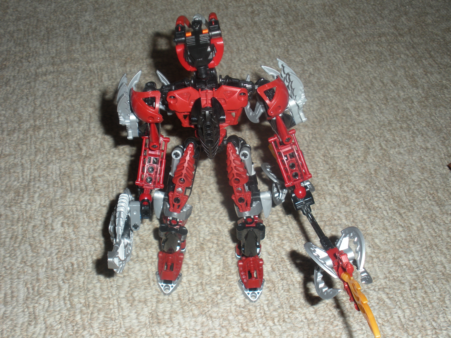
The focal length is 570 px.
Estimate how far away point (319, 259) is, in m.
0.431
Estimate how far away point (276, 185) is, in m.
0.501
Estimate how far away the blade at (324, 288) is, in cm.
44.7
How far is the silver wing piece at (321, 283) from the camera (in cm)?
44.7
